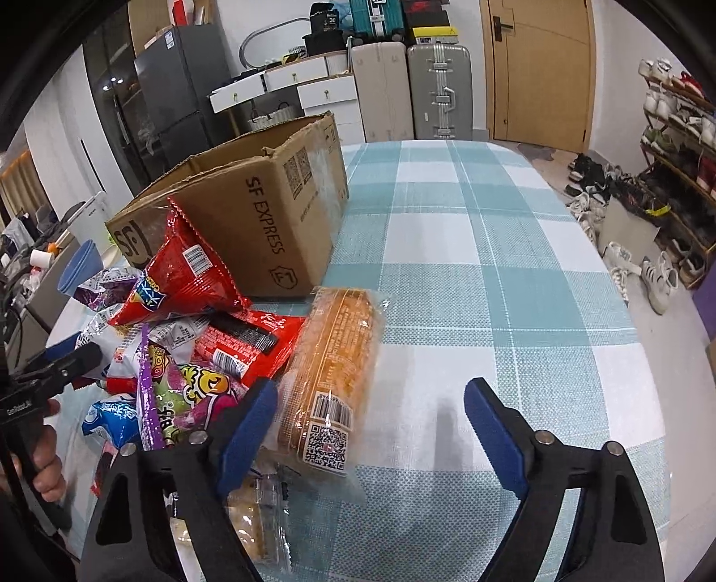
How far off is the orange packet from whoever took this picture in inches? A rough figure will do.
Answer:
About 5 inches.
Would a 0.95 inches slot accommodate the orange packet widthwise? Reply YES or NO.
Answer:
NO.
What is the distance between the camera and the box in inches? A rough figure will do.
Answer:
About 6 inches.
